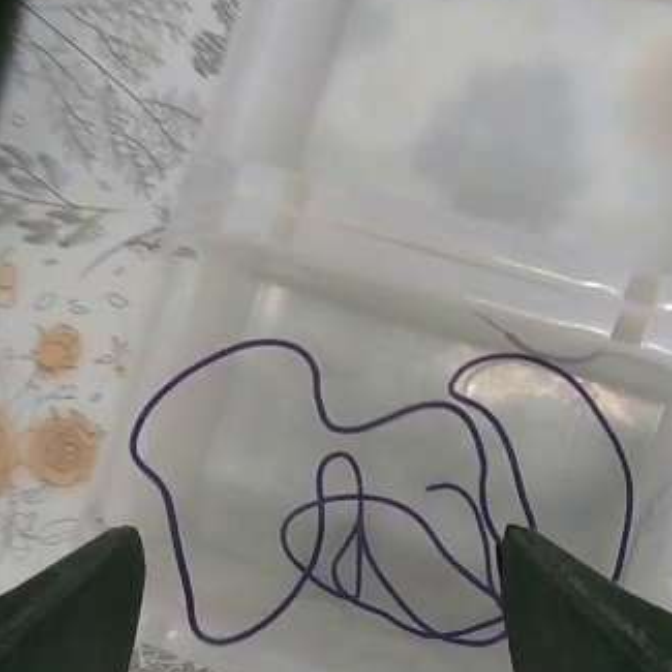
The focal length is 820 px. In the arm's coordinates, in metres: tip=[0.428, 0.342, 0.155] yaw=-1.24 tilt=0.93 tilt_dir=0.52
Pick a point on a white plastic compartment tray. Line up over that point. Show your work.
White plastic compartment tray: at (631, 116)
Going straight down, the gripper lands at: (422, 512)
Error right in the image: about 0.069 m
Error up in the image: about 0.129 m
Image right, in the arm's axes = (cos(yaw), sin(yaw)) = (cos(-1.24), sin(-1.24)) = (0.325, -0.946)
Image up, in the arm's axes = (-sin(yaw), cos(yaw)) = (0.946, 0.325)
Move = error right * image right + error up * image up = 0.069 * (0.325, -0.946) + 0.129 * (0.946, 0.325) = (0.144, -0.023) m
Target = tip + move = (0.428, 0.342) + (0.144, -0.023) = (0.572, 0.319) m
Length of the move = sqrt(0.144^2 + (-0.023)^2) = 0.146 m
Lined up to begin with (within 0.02 m)? 0.146 >= 0.02, so no
